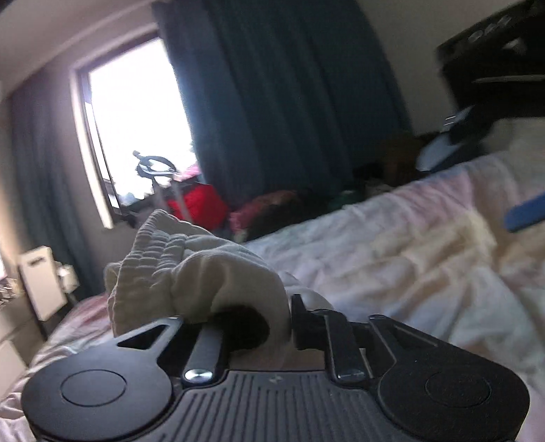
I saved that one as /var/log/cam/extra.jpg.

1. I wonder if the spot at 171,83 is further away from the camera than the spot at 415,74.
yes
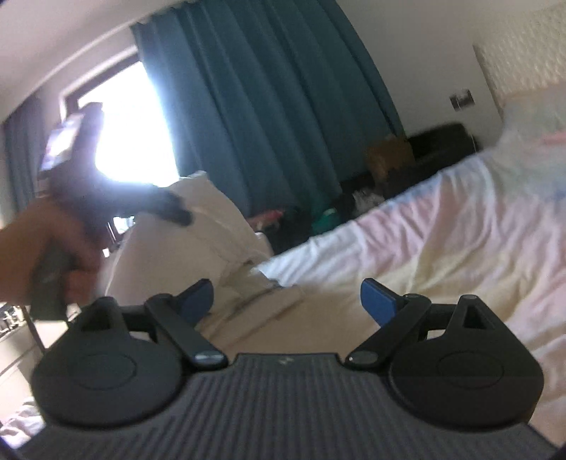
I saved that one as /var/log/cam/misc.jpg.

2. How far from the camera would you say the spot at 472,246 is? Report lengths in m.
The spot at 472,246 sits about 0.33 m away.
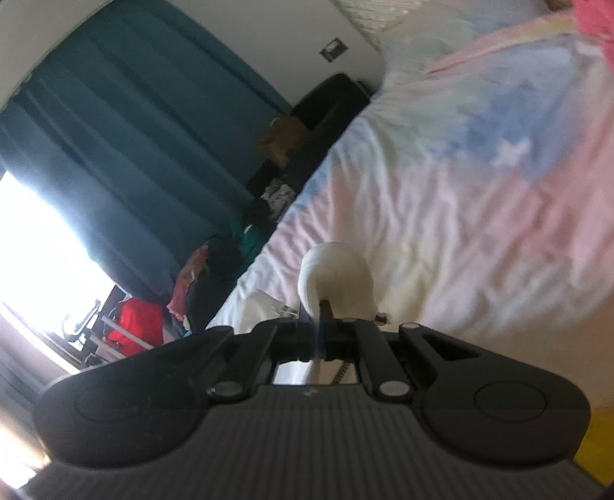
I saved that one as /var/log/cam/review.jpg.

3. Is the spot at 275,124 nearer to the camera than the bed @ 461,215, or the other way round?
Pretty sure it's the bed @ 461,215.
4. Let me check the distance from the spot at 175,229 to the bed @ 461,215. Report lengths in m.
Roughly 1.53 m in a straight line.
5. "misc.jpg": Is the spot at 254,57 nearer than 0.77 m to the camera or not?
no
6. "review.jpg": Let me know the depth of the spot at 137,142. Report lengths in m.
Somewhere near 1.36 m.
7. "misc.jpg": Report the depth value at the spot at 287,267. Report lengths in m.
Around 0.58 m.
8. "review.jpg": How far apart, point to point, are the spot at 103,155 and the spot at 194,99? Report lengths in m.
roughly 0.65 m
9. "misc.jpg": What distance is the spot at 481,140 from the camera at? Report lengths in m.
Roughly 1.07 m from the viewpoint.
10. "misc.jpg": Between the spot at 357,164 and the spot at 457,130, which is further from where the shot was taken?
It's the spot at 357,164.
